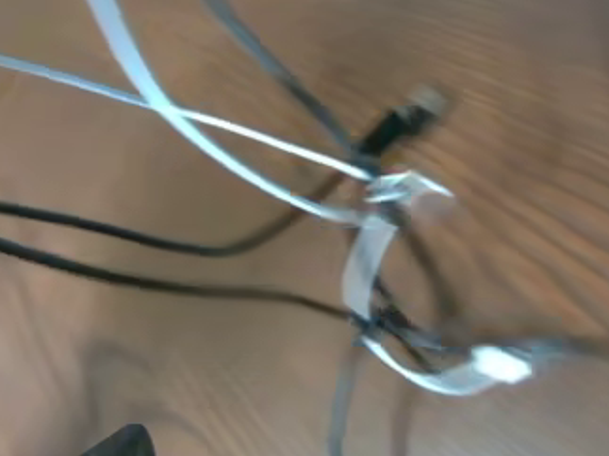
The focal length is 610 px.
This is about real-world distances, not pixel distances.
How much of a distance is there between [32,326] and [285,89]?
322mm

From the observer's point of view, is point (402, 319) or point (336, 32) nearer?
point (402, 319)

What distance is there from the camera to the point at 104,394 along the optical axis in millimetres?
486

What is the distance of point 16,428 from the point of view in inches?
21.33

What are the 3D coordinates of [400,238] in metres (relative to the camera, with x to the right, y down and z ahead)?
(0.059, 0.007, 0.369)

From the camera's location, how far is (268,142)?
482 millimetres

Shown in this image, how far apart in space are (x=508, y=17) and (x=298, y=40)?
184mm

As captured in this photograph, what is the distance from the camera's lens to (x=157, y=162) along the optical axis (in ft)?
1.863

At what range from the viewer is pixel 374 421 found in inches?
13.06

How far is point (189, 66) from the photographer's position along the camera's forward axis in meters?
0.600

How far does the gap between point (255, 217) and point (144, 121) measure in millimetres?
213

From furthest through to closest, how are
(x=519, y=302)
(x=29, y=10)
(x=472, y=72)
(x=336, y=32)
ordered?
(x=29, y=10) → (x=336, y=32) → (x=472, y=72) → (x=519, y=302)

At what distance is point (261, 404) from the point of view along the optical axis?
1.267 ft

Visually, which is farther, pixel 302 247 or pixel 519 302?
pixel 302 247

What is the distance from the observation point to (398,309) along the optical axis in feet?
1.148

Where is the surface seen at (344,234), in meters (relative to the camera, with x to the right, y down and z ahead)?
(0.027, 0.005, 0.399)

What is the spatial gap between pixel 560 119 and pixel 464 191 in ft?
0.219

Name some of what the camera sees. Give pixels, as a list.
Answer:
- white cable (364, 266)
